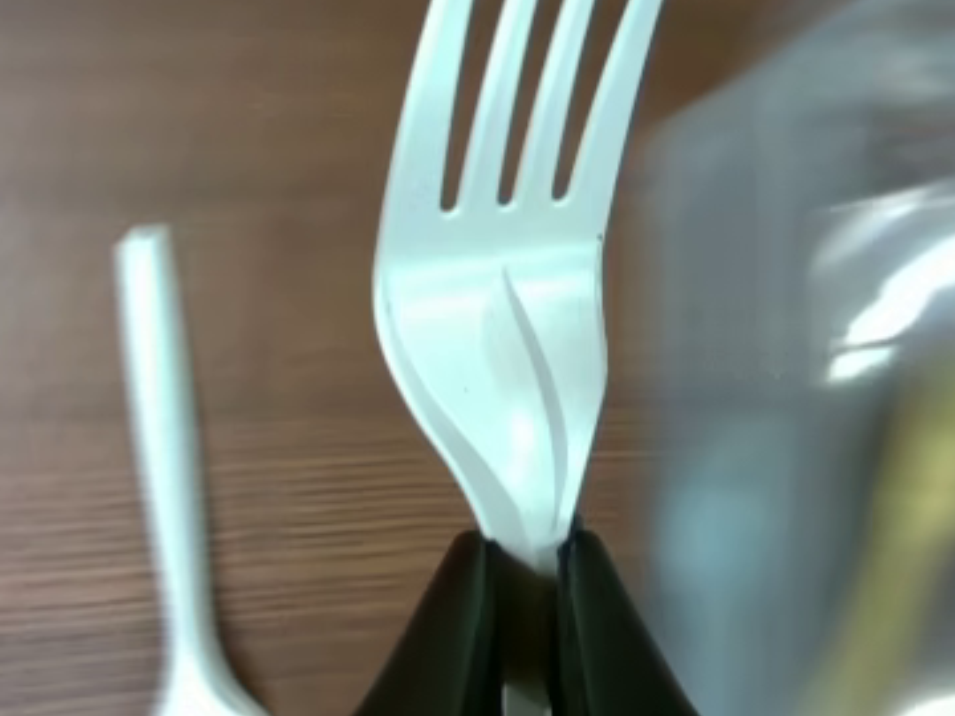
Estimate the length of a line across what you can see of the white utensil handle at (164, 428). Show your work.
Actual size ≈ 10.8 cm
Edges: (139, 226), (193, 658)
Apparent size = √((193 − 139)² + (658 − 226)²) = 435 px
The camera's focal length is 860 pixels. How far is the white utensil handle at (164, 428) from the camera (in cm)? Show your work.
Depth = focal length × actual size / apparent size = 860 × 10.8 / 435 = 21.4 cm
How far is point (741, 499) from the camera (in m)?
0.247
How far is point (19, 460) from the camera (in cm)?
20.6
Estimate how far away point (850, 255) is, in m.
0.254
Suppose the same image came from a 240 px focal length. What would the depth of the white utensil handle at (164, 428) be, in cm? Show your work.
Depth = focal length × actual size / apparent size = 240 × 10.8 / 435 = 6.0 cm
